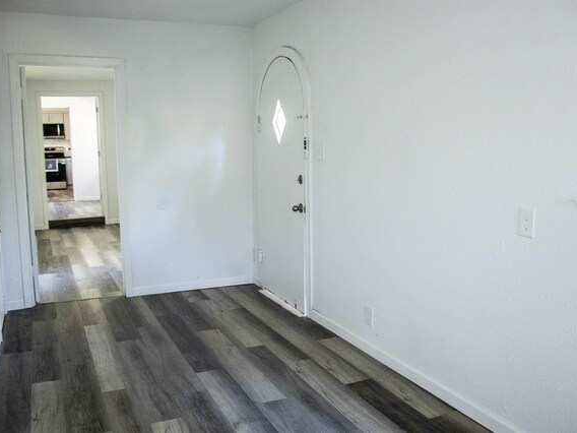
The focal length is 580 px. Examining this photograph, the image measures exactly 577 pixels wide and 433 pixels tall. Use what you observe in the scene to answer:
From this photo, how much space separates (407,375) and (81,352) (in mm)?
2163

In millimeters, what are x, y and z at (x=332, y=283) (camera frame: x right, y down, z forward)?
(322, 484, 4224)

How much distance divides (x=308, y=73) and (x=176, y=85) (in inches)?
58.2

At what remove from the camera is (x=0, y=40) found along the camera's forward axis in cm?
472

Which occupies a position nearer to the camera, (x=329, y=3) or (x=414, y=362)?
(x=414, y=362)

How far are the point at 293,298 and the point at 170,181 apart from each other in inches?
62.5

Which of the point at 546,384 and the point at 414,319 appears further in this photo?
the point at 414,319

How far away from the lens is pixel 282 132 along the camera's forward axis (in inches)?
190

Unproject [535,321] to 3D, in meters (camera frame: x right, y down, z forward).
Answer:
(1.06, 0.45, 2.46)

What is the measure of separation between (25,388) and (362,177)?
2355 millimetres

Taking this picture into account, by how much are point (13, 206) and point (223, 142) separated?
1.88 meters

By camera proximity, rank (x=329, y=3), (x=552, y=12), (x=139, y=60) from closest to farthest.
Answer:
(x=552, y=12) < (x=329, y=3) < (x=139, y=60)

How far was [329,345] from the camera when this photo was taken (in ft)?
13.0

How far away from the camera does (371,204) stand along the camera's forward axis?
12.0 ft

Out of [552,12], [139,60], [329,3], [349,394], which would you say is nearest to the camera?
[552,12]

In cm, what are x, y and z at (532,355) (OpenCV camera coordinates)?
(105, 60, 248)

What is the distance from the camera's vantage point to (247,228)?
5683mm

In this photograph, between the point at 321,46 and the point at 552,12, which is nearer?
the point at 552,12

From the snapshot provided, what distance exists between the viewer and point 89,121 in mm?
13570

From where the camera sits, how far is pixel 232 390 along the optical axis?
130 inches

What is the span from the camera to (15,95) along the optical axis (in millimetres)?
4798

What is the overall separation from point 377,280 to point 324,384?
74 centimetres

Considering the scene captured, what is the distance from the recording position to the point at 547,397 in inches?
95.5
